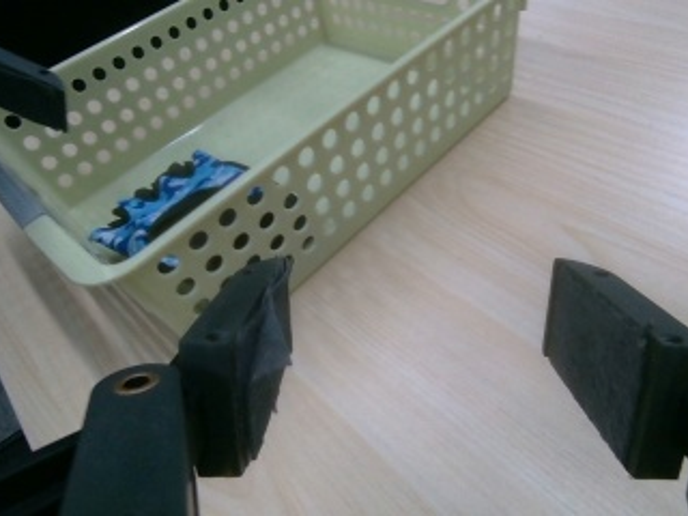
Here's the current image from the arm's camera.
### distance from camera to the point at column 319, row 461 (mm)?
195 mm

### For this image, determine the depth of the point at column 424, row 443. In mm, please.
188 mm

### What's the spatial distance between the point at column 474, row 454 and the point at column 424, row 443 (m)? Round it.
0.02 m

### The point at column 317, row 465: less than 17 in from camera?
Yes

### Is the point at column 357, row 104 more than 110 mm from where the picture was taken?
Yes

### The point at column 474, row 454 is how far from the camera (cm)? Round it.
18 cm

